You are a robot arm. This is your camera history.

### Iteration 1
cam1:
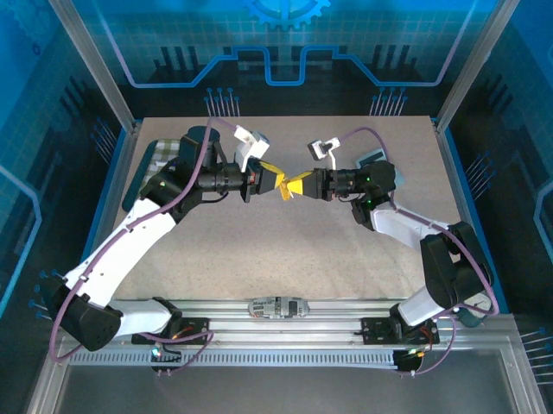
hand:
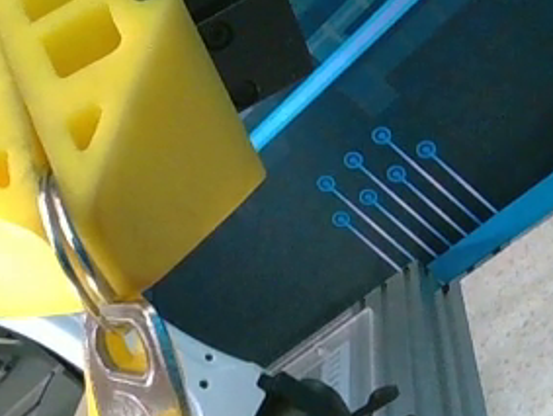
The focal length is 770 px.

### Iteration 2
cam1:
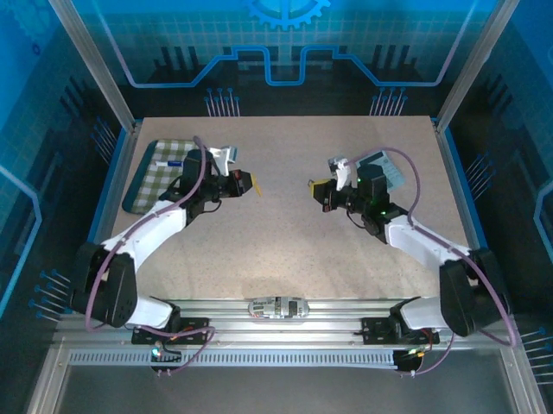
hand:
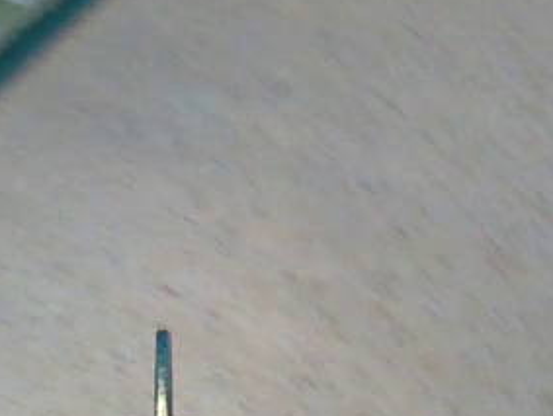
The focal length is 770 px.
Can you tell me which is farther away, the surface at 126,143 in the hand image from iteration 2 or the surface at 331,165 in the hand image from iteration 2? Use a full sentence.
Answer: For the surface at 126,143 in the hand image from iteration 2 versus the surface at 331,165 in the hand image from iteration 2, the deeper object is the surface at 126,143 in the hand image from iteration 2.
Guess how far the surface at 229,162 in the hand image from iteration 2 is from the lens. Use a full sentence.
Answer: The distance between the camera and the surface at 229,162 in the hand image from iteration 2 comes out to 36.9cm.
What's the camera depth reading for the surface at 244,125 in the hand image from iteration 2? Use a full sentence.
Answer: Along the camera's viewing axis, the surface at 244,125 in the hand image from iteration 2 is 38.0cm out.
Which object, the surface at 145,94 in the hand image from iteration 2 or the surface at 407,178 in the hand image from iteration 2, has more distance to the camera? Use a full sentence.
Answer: Comparing the surface at 145,94 in the hand image from iteration 2 with the surface at 407,178 in the hand image from iteration 2, the object at greater depth is the surface at 145,94 in the hand image from iteration 2.
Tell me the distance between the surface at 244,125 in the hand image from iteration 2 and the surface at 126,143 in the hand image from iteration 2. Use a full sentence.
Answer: From the surface at 244,125 in the hand image from iteration 2 to the surface at 126,143 in the hand image from iteration 2 it is 6.8cm.
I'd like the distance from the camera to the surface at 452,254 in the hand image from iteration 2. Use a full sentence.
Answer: From the lens, the surface at 452,254 in the hand image from iteration 2 is about 30.4cm away.
